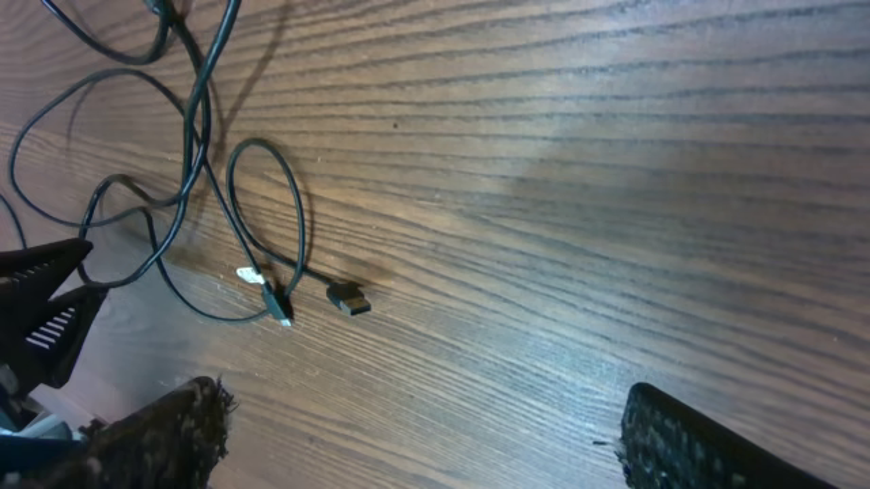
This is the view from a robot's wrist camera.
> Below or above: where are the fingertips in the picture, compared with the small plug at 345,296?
Below
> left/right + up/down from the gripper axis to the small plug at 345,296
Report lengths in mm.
Left by 46 mm, down by 53 mm
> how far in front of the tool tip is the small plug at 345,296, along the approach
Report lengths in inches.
5.1 in
